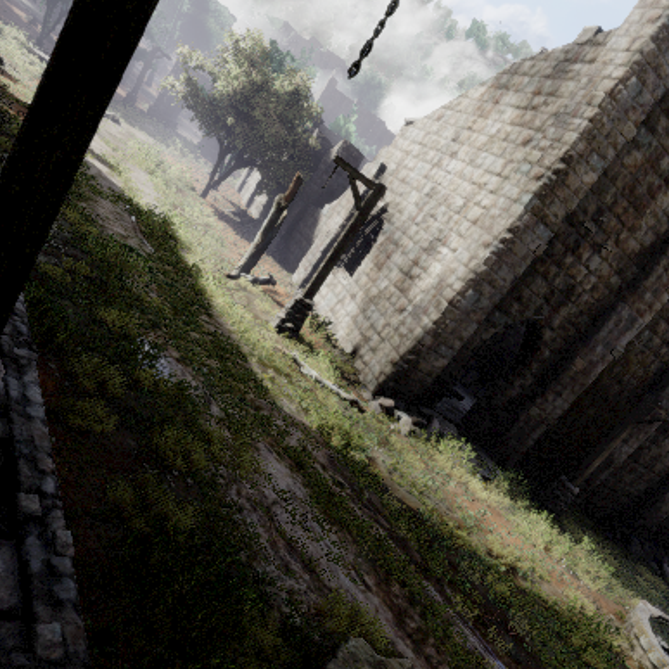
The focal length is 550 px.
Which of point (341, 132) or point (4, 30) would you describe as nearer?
point (4, 30)

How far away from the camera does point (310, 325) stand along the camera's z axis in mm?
17954

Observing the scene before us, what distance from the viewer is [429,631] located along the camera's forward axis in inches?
278

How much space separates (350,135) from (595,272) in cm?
3542

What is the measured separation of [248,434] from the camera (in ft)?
27.8

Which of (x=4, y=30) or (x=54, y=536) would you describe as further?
(x=4, y=30)

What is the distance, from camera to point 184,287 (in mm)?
14116

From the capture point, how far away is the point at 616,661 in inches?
386

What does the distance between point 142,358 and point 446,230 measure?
11.0 m

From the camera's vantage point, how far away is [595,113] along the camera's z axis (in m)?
13.8

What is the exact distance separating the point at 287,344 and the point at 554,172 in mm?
7944

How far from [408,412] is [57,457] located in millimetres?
10855

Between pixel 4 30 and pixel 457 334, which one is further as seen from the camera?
pixel 4 30

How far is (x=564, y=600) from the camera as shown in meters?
10.2

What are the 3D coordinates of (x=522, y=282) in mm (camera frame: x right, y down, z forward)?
(5309, -1376, 15797)

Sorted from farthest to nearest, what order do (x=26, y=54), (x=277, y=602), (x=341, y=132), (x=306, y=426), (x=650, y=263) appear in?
(x=341, y=132), (x=26, y=54), (x=650, y=263), (x=306, y=426), (x=277, y=602)

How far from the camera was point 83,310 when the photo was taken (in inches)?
378

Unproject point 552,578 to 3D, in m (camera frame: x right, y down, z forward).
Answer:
(4.82, 5.41, 11.61)

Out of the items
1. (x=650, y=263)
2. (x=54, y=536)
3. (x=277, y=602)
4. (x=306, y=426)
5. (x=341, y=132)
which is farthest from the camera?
(x=341, y=132)

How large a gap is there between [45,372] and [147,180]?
17.8 meters

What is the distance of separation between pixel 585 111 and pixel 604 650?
39.6 ft

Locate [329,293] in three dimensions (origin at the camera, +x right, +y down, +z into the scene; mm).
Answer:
(-192, -1509, 22049)

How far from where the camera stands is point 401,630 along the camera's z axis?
677cm
